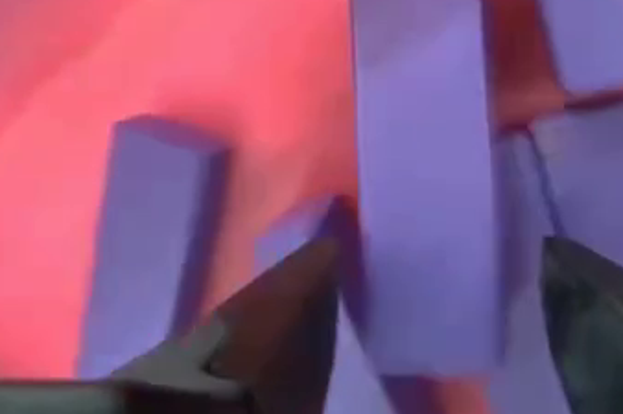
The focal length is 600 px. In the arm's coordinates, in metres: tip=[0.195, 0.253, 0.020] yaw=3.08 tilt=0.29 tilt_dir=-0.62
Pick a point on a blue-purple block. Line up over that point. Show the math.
Blue-purple block: pixel (421, 157)
Where the gripper would land: (446, 265)
Offset right in the image ~ -0.003 m
Offset up in the image ~ 0.022 m
Image right, in the arm's axes = (cos(yaw), sin(yaw)) = (cos(3.08), sin(3.08)) = (-0.998, 0.062)
Image up, in the arm's axes = (-sin(yaw), cos(yaw)) = (-0.062, -0.998)
Move = offset right * image right + offset up * image up = -0.003 * (-0.998, 0.062) + 0.022 * (-0.062, -0.998) = (0.002, -0.022) m
New position = tip + move = (0.195, 0.253) + (0.002, -0.022) = (0.197, 0.231) m
Length of the move = sqrt(0.002**2 + (-0.022)**2) = 0.022 m
Lined up to begin with (within 0.02 m)? 0.022 >= 0.02, so no
